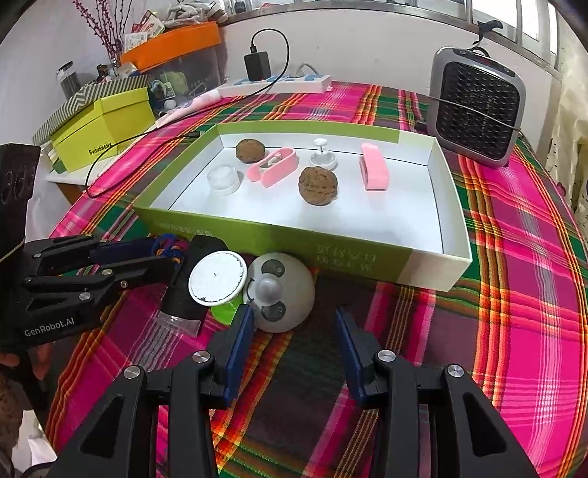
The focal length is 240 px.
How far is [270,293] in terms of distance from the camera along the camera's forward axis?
11.6 centimetres

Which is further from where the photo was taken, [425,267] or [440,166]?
[440,166]

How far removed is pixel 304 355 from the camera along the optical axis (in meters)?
0.117

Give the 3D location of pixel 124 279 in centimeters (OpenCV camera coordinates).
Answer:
(-10.0, 2.3, 11.4)

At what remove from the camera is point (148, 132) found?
1.257 feet

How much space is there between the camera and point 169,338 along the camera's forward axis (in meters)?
0.129

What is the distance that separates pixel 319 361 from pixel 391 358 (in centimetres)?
5.2

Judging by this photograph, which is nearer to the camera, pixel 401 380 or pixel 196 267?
pixel 401 380

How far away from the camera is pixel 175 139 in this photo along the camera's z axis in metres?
0.329

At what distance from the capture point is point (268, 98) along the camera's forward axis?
15.62 inches

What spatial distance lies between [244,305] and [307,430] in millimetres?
74

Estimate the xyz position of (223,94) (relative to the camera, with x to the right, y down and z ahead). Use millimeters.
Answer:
(-158, -330, 451)

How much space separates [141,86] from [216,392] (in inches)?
24.37

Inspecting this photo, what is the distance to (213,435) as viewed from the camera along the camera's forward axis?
0.293ft

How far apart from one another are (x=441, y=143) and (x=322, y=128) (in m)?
0.149

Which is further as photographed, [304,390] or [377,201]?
[377,201]

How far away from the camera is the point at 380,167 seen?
179 mm

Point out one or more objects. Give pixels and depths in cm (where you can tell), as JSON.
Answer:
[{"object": "green box", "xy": [253, 232], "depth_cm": 13.8}, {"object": "plaid cloth", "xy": [505, 231]}, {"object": "panda dome", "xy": [281, 297], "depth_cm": 11.7}, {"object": "white wall", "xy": [370, 49]}]
